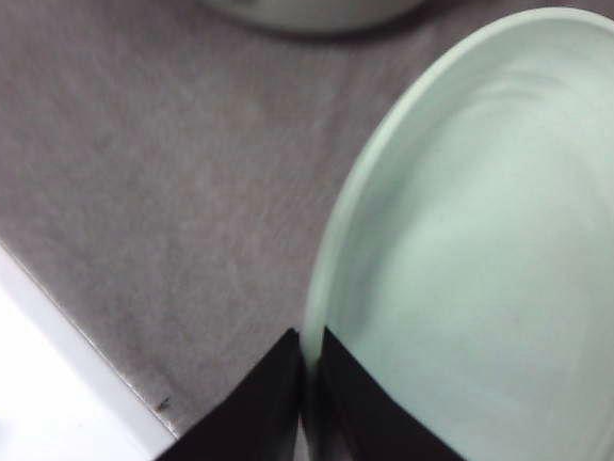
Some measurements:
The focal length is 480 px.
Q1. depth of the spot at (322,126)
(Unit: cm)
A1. 31.7

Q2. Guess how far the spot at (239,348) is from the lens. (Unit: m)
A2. 0.292

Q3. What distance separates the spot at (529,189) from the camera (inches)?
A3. 6.5

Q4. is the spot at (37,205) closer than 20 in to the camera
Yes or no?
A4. Yes

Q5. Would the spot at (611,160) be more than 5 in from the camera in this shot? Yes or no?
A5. Yes

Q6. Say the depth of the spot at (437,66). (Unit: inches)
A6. 5.1

